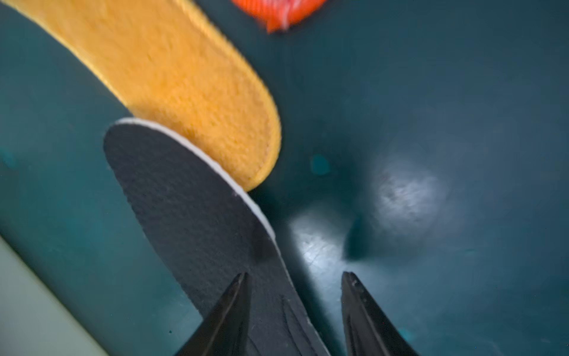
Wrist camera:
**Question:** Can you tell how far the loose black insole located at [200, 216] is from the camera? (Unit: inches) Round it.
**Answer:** It's roughly 4in from the lens.

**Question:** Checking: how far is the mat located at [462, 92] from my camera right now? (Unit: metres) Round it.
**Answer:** 0.08m or so.

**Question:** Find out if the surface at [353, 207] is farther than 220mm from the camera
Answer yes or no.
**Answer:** No

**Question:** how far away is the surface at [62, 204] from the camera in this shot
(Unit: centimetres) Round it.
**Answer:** 14cm, roughly.

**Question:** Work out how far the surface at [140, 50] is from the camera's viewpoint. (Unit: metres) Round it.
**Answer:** Around 0.09m.

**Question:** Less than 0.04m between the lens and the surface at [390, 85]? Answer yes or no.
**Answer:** No

